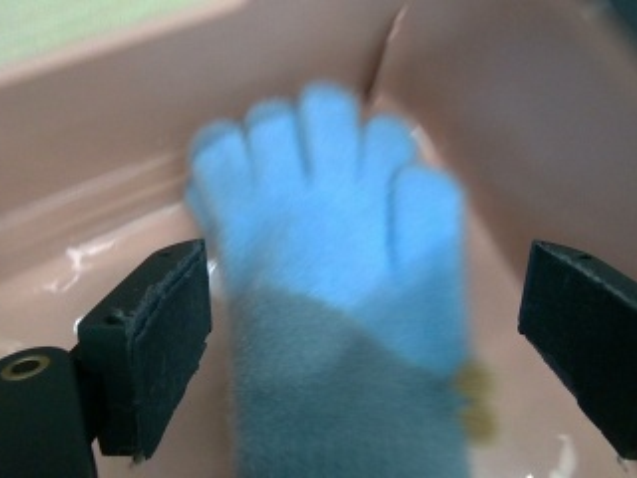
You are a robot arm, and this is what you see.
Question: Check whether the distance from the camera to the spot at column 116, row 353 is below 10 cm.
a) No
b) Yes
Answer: b)

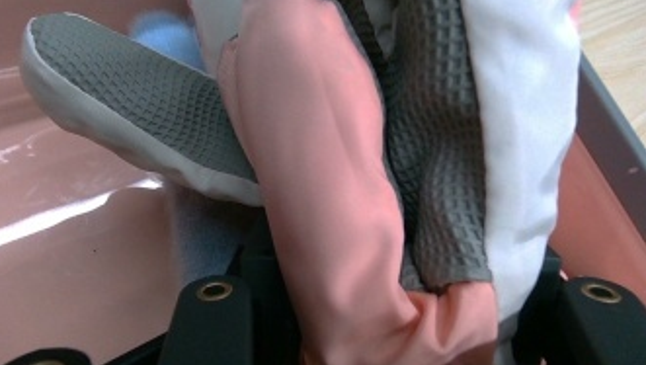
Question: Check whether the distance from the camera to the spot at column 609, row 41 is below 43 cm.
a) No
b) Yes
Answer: b)

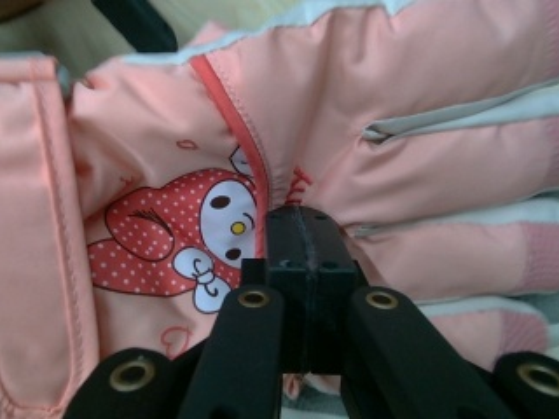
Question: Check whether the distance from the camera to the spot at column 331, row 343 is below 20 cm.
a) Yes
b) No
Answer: a)

